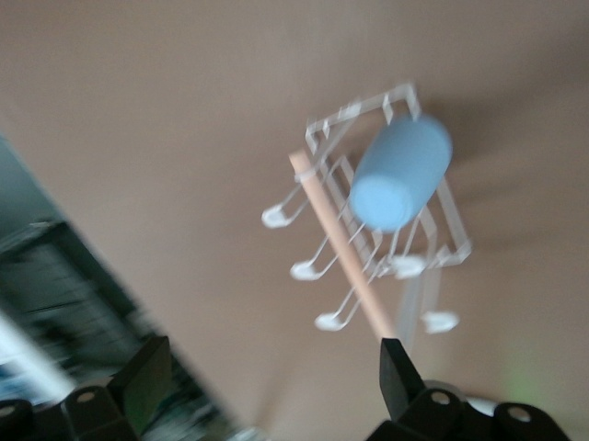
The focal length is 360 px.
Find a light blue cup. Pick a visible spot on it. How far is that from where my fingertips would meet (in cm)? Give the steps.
Where the fingertips would meet: at (274, 359), depth: about 16.4 cm
Light blue cup: at (406, 161), depth: about 28.3 cm
Ahead = object depth - fingertip depth = 28.3 - 16.4 = 11.9 cm
Right of the fingertips: about 9.7 cm
Down from the fingertips: about -11.3 cm
Straight-line distance = sqrt(ahead^2 + right^2 + down^2) = sqrt(11.9^2 + 9.7^2 + (-11.3)^2) = 19.1 cm
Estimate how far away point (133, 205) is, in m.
0.658
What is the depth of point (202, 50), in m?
0.447
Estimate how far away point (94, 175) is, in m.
0.655
